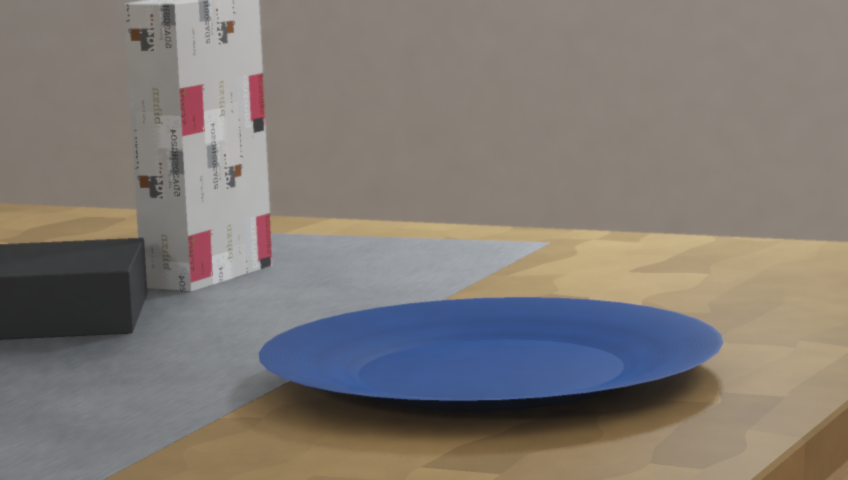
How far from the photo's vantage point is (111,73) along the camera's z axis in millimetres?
5042

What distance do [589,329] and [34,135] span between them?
4.085m

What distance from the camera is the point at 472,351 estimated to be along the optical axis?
1.181 meters

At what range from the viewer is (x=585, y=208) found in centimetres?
465.4

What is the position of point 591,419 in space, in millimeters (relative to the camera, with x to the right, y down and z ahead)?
(79, 85, 1048)

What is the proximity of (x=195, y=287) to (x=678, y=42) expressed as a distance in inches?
126.60

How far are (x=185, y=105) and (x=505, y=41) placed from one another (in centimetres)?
331.4

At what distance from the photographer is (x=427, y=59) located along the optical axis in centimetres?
473.4

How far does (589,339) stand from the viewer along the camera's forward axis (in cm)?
118.9

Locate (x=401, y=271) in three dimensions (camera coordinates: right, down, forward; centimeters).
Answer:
(-1.5, 2.0, 143.6)

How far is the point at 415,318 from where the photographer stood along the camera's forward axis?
4.025 ft

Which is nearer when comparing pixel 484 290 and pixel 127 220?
pixel 484 290

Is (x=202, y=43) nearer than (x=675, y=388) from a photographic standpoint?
No

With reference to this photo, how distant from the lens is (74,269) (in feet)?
4.206

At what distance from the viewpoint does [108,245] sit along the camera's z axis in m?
1.358

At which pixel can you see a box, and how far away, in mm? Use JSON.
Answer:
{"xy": [198, 140], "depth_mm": 1391}

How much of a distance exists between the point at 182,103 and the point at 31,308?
0.178 metres
